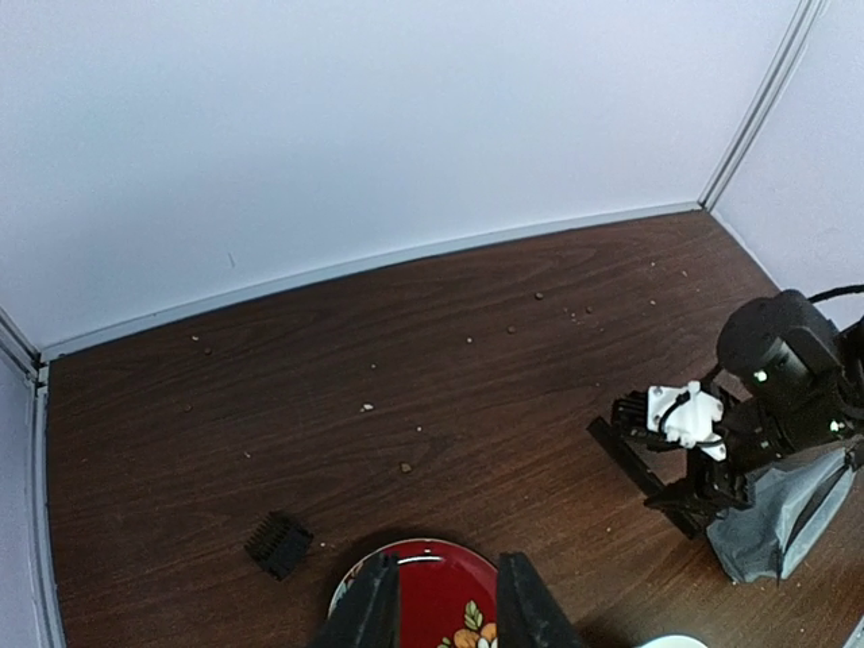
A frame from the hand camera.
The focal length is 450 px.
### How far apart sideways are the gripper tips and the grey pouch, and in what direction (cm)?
right by 29.0

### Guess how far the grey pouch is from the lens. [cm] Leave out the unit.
32.1

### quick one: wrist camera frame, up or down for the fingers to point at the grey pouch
down

